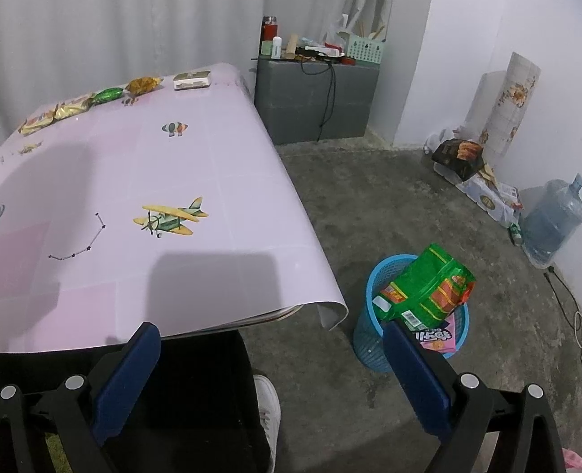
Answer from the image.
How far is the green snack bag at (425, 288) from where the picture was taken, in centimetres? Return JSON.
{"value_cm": 51.3}
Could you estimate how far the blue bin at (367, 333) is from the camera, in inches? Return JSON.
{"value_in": 21.4}
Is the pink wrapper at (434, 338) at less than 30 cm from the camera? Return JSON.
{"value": false}
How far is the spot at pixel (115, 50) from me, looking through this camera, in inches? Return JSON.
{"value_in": 30.5}
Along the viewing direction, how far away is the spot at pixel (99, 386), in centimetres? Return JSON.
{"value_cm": 5.6}
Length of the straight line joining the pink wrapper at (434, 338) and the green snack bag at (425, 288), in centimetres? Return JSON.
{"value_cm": 11.4}
